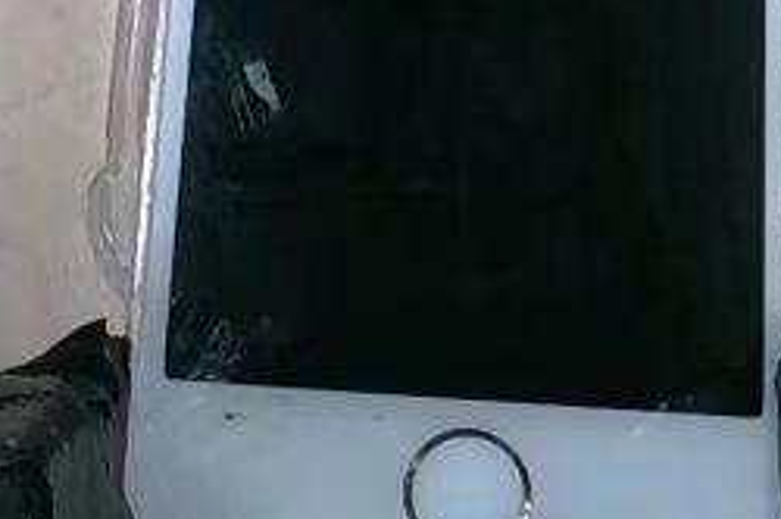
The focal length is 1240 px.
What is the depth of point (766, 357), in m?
0.101
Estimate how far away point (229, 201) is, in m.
0.099
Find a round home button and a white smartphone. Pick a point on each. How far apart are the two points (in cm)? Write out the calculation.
Round home button: at (467, 489), depth: about 9.7 cm
White smartphone: at (460, 273), depth: about 10.0 cm
Gap in the image plane: about 1.7 cm
Depth gap = 10.0 - 9.7 = 0.3 cm
Total distance = sqrt(gap in the image plane^2 + depth gap^2) = sqrt(1.7^2 + 0.3^2) = 1.7 cm
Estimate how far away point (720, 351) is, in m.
0.100
